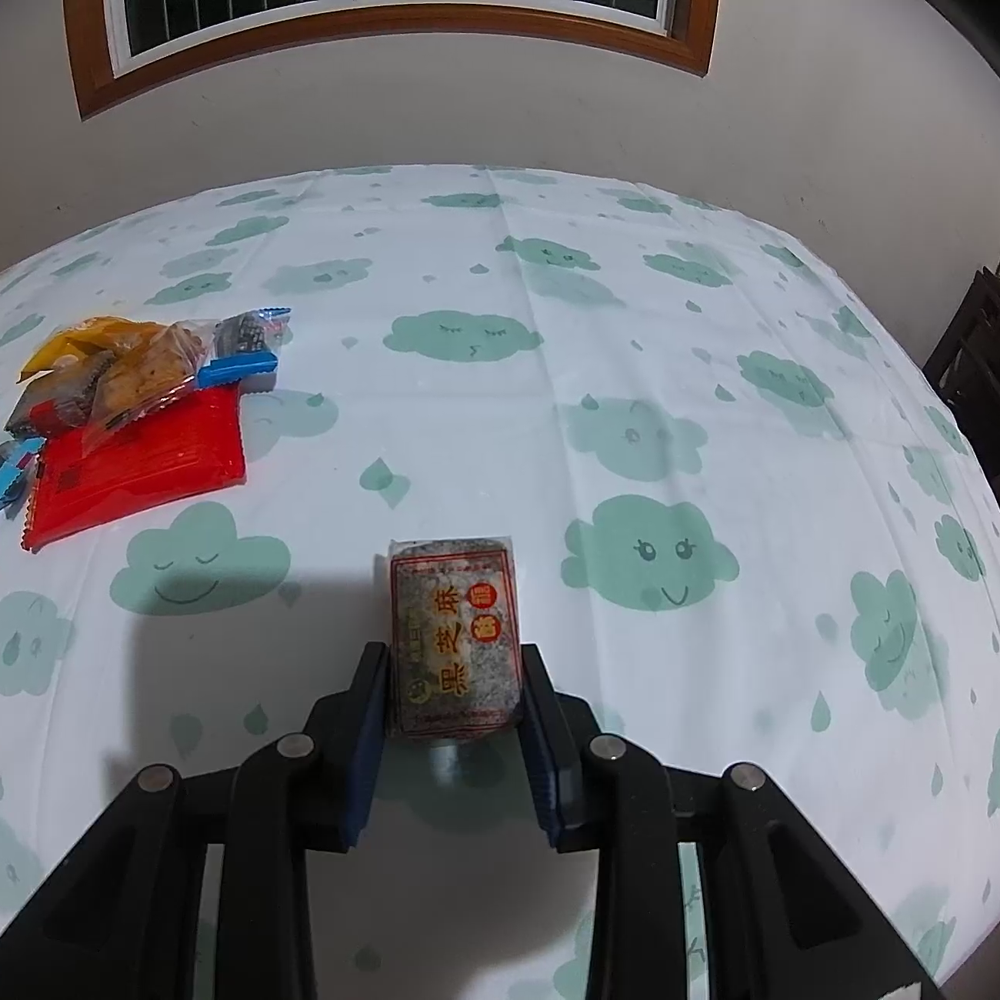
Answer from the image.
How wide must the gripper open to fit around the grey sesame-cake packet near (455, 681)? Report lengths in cm. Reply in plain English.
Answer:
Probably around 3.0 centimeters.
Quick one: depth of the grey sesame-cake packet near (455, 681)? Report lengths in cm. Reply in plain English.
Answer:
10.4 centimeters or so.
